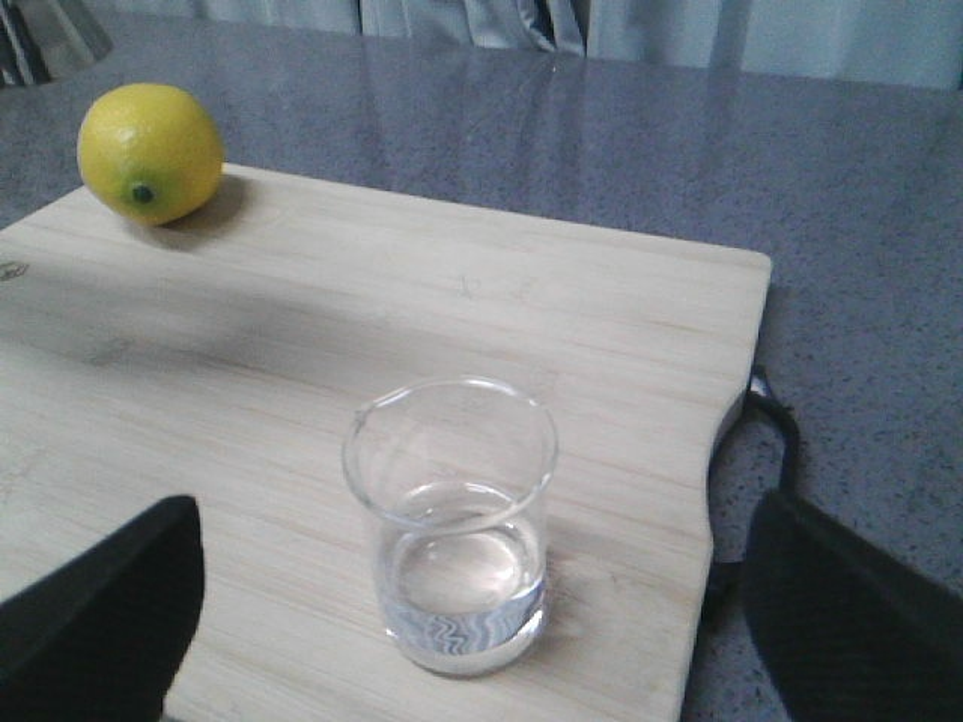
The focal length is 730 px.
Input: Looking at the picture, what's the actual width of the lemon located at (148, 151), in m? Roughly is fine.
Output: I'd estimate 0.07 m.
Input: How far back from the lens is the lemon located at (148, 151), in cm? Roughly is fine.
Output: About 35 cm from the camera.
